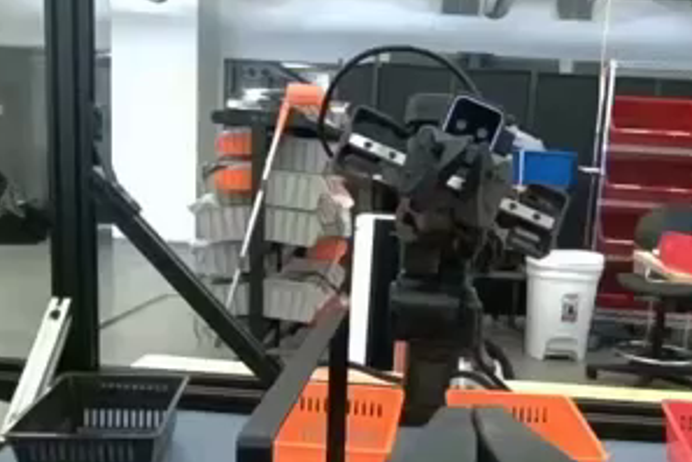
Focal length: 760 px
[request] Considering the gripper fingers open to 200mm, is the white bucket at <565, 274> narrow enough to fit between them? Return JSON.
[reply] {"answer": false}
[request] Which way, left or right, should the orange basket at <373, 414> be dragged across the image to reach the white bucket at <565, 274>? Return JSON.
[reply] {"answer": "right"}
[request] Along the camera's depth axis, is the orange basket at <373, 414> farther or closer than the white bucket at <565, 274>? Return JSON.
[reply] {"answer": "closer"}
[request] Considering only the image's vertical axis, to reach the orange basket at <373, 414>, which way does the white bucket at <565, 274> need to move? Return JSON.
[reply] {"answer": "down"}
